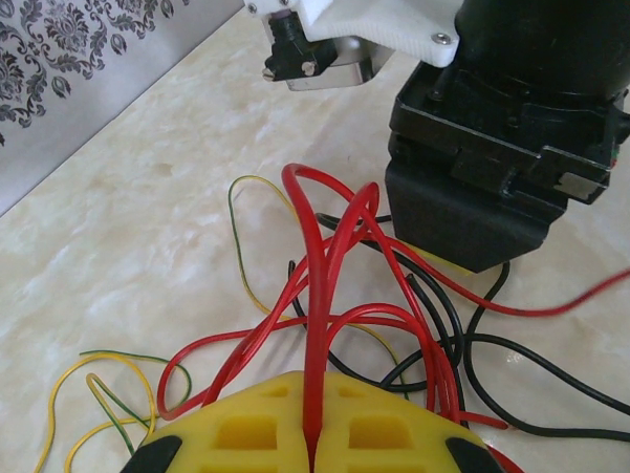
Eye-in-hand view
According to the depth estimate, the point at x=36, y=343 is 21.1 cm from the camera.
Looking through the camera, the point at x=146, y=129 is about 31.5 cm away.
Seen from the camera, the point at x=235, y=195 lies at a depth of 25.8 cm.
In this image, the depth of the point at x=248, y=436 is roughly 7.2 cm.
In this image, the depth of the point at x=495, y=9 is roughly 10.7 cm.
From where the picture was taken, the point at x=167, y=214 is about 25.6 cm away.
